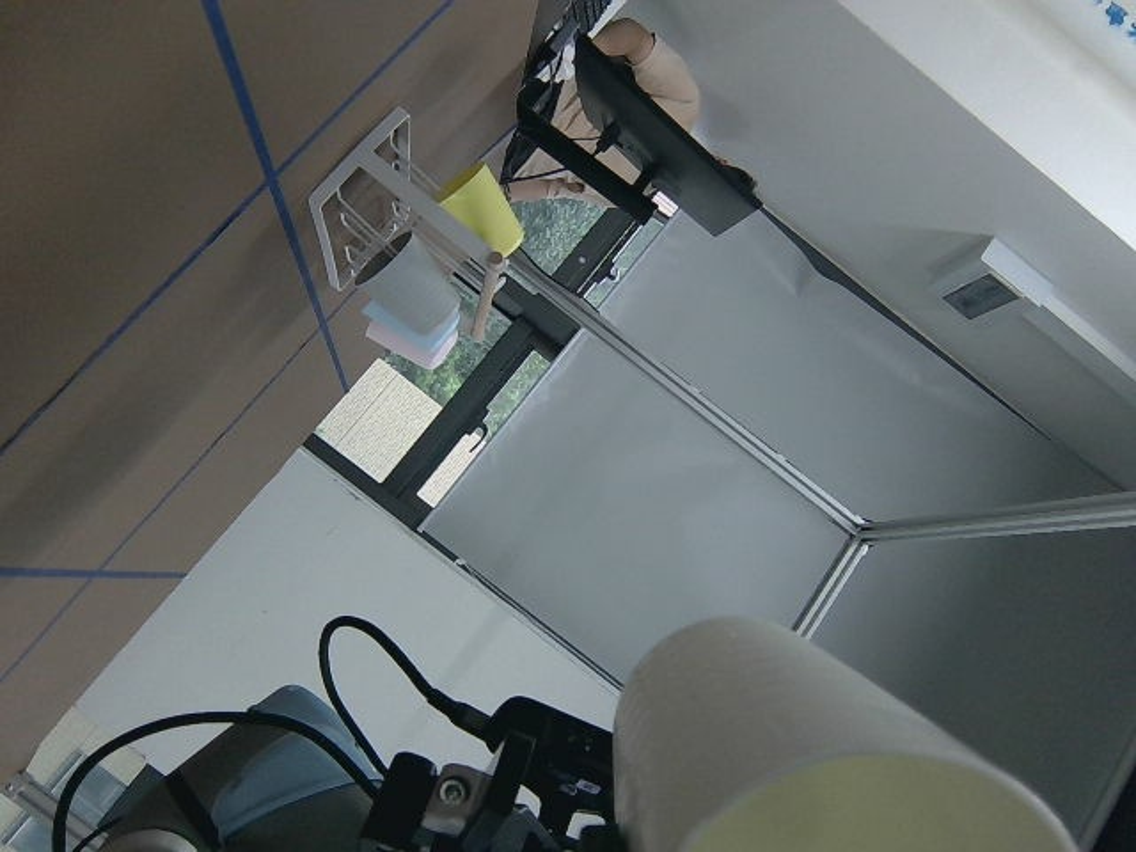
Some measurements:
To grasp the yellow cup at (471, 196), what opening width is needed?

2 inches

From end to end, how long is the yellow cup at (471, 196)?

3 inches

